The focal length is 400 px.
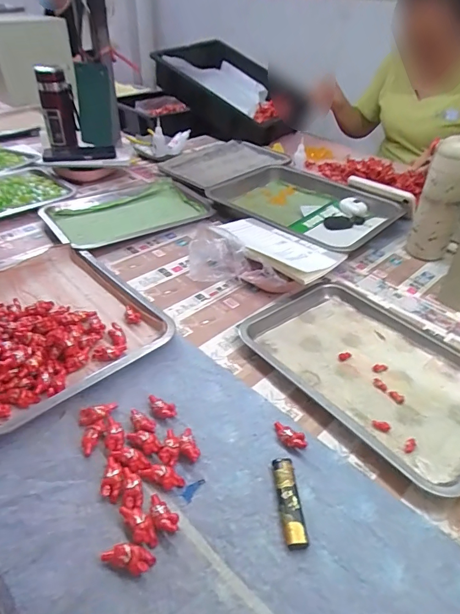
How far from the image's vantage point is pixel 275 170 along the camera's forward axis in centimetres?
96.7

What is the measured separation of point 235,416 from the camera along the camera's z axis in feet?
1.48

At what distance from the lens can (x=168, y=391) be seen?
476 mm

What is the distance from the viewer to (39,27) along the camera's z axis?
1.68 metres

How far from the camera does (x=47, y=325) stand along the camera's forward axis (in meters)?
0.51

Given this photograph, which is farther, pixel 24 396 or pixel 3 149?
pixel 3 149

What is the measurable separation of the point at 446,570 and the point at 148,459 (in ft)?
0.92

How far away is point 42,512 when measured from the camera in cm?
36.5

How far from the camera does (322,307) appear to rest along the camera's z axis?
610 mm

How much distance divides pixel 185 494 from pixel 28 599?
14.2 centimetres

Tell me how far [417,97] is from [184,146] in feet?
2.09

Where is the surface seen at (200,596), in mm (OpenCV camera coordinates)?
(-23, 228, 319)

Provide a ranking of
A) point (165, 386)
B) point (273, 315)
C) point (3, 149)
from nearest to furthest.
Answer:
point (165, 386), point (273, 315), point (3, 149)

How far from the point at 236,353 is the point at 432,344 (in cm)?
27.0

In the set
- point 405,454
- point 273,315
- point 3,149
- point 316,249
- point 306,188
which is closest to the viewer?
point 405,454

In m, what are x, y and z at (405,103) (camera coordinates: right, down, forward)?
(0.482, -0.556, 1.106)

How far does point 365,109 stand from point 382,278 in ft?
2.58

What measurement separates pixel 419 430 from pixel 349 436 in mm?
79

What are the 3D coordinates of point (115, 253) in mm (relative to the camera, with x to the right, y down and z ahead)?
(-203, -95, 715)

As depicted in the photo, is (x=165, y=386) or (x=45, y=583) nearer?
(x=45, y=583)

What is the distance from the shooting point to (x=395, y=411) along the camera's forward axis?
1.513 feet

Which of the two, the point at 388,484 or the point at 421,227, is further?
the point at 421,227

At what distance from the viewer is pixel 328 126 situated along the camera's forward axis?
46.08 inches
